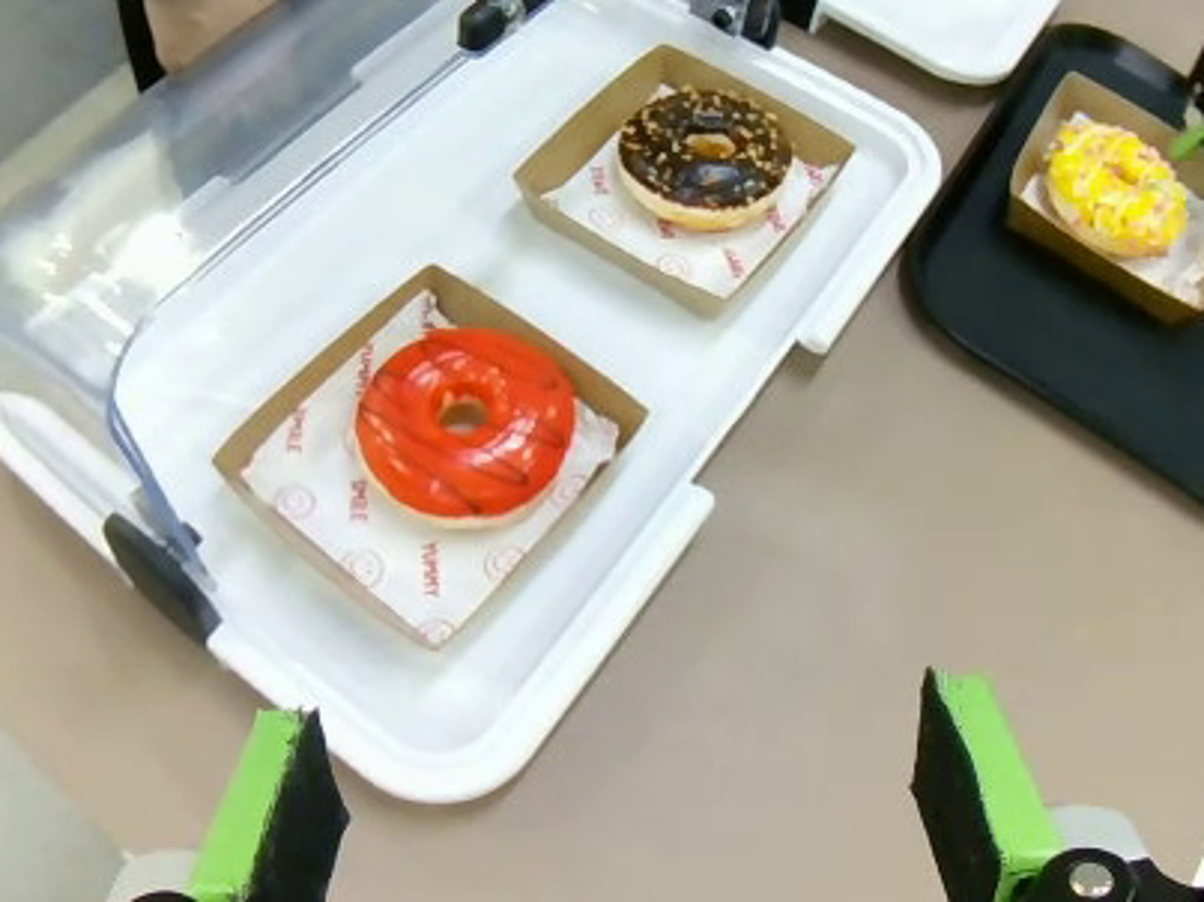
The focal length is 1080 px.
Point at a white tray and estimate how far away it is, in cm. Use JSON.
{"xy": [449, 721], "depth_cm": 41.8}
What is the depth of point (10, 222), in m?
0.35
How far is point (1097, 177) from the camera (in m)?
0.57
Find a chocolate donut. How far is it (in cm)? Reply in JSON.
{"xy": [700, 153], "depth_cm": 56.3}
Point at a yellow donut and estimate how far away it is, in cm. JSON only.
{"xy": [1118, 195], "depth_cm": 56.3}
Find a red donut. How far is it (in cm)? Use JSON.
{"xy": [467, 419], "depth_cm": 46.7}
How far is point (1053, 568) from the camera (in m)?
0.48
